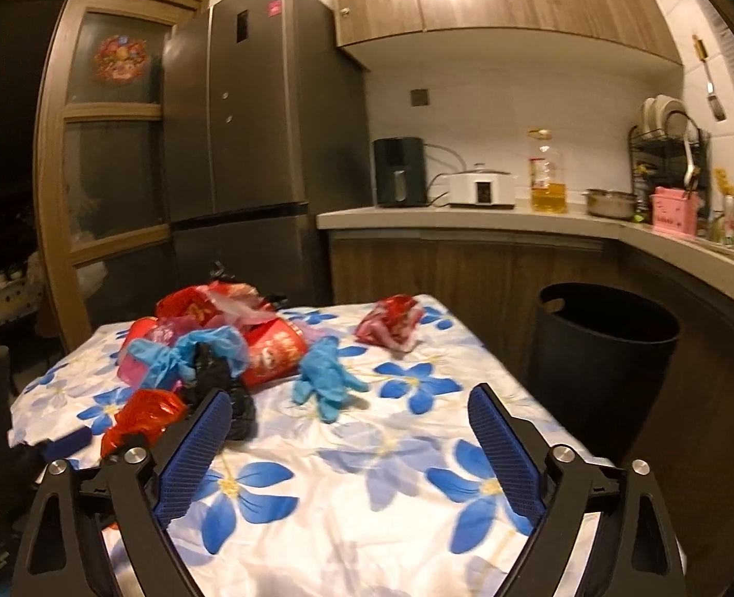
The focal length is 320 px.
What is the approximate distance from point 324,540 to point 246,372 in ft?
0.629

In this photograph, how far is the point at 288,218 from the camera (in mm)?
947

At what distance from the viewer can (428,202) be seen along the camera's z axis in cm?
132.3

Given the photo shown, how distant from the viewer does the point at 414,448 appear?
24.3 centimetres

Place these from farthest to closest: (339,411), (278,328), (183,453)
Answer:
(278,328), (339,411), (183,453)

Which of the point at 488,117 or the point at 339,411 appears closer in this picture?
the point at 339,411

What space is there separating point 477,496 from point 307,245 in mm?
917

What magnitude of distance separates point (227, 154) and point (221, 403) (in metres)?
1.095

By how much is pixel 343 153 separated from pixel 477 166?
54.5 centimetres

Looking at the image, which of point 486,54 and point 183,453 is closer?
point 183,453

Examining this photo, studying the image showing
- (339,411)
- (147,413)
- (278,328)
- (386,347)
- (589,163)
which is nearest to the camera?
(147,413)

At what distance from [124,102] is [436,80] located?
1.463 meters

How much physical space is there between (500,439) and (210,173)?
122.1 centimetres

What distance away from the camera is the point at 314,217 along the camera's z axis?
102.7cm

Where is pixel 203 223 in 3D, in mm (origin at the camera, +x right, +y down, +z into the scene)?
(-643, -302, 1102)

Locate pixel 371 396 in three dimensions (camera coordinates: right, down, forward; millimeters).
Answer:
(6, 100, 313)

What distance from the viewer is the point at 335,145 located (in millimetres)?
1118

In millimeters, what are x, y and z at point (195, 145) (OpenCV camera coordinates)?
(-658, -605, 990)

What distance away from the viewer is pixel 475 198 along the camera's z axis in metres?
1.054

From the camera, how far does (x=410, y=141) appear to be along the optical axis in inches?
46.73

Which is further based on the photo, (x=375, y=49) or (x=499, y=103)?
(x=499, y=103)

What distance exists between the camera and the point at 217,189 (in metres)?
1.013

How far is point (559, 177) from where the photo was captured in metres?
1.012
